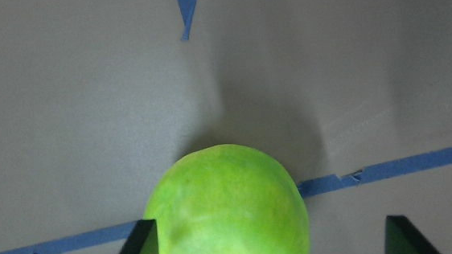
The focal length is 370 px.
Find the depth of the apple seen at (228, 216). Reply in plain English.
The apple seen at (228, 216) has a depth from the camera of 15.1 cm.
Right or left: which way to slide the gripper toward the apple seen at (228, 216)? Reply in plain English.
To bring the tool in line with the apple seen at (228, 216), nudge it left.
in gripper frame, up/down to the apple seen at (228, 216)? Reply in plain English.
In the gripper's own frame, the apple seen at (228, 216)'s up/down displacement from the approach line is 0.8 cm up.
